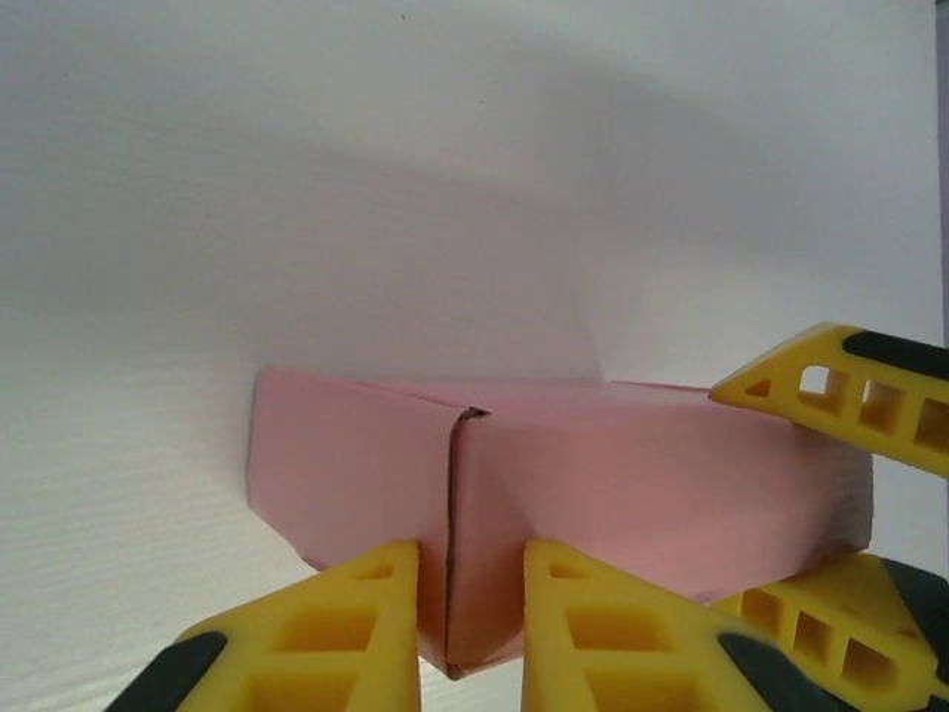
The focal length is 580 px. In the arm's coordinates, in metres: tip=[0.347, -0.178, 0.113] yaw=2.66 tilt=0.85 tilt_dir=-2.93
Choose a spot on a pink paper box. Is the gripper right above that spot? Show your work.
Pink paper box: at (706, 497)
Going straight down, the gripper lands at: (481, 571)
Offset right in the image ≈ 0.062 m
Offset up in the image ≈ 0.004 m
Image right, in the arm's axes = (cos(yaw), sin(yaw)) = (cos(2.66), sin(2.66)) = (-0.886, 0.463)
Image up, in the arm's axes = (-sin(yaw), cos(yaw)) = (-0.463, -0.886)
Move = offset right × image right + offset up × image up = 0.062 × (-0.886, 0.463) + 0.004 × (-0.463, -0.886) = (-0.057, 0.025) m
Goal = tip + move = (0.347, -0.178) + (-0.057, 0.025) = (0.290, -0.153) m
Distance to move = √((-0.057)² + 0.025²) = 0.062 m
Lined up (within 0.02 m)? 0.062 ≥ 0.02, so no
